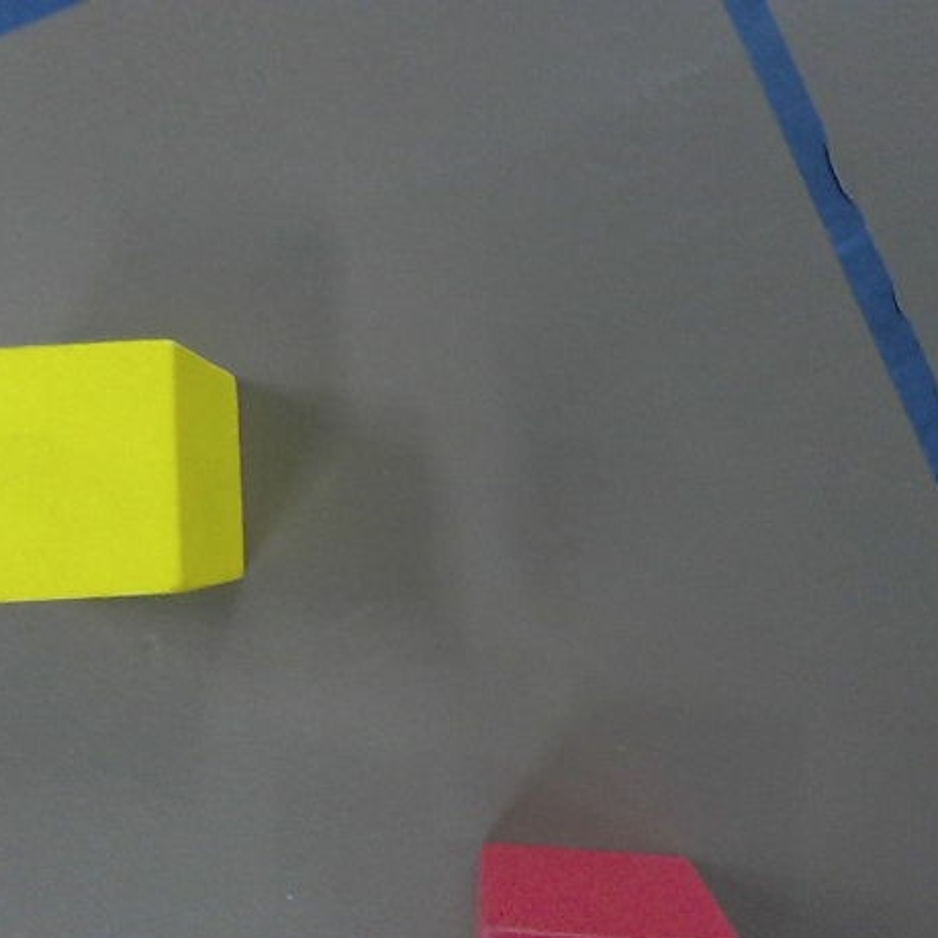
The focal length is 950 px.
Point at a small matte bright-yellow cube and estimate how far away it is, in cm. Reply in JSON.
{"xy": [80, 464], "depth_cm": 18.1}
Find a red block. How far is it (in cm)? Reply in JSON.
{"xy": [567, 914], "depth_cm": 19.1}
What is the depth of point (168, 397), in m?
0.182
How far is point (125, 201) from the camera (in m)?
0.231
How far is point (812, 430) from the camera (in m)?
0.233
